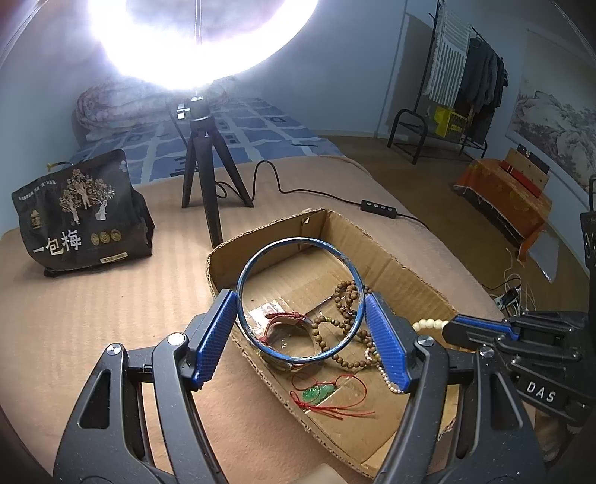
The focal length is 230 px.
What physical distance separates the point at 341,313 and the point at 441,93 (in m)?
2.01

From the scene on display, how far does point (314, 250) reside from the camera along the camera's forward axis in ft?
1.02

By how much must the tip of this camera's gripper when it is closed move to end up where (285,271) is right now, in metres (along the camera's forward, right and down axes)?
(0.149, -0.015, 0.010)

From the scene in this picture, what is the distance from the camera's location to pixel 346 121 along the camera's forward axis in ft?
5.69

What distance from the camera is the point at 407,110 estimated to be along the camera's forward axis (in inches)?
57.63

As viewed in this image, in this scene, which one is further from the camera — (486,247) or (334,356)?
(486,247)

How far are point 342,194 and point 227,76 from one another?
1.016 ft

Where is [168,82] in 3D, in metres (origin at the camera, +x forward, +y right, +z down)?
(0.179, -0.141, -0.166)

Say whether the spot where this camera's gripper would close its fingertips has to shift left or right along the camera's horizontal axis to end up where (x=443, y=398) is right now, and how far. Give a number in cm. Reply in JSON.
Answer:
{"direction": "right", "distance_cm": 4.3}

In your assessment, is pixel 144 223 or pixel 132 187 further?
pixel 144 223

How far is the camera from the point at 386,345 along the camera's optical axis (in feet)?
0.26

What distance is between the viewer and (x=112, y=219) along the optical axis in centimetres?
22.1

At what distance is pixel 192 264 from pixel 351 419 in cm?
25.8

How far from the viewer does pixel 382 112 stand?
1779 millimetres

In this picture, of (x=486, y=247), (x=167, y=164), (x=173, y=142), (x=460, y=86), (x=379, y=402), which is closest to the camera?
(x=379, y=402)

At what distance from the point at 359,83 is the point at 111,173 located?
1.88 meters

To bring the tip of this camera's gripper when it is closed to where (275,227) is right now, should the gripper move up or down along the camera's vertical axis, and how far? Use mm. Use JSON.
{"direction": "up", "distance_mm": 44}

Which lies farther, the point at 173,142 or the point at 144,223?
the point at 173,142

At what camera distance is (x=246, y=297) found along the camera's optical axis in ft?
0.80

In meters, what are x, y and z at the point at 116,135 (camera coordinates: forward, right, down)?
(0.676, -0.773, -0.423)

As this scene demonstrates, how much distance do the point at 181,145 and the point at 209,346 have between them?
69.1cm

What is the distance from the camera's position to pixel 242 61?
193 millimetres

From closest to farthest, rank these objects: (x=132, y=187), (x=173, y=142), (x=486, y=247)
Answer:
1. (x=132, y=187)
2. (x=173, y=142)
3. (x=486, y=247)

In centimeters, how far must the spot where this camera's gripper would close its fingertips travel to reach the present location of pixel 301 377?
11.4

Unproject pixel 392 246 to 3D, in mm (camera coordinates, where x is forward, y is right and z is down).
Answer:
(347, 151, 18)

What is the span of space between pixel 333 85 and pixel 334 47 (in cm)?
31.7

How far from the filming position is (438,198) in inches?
47.76
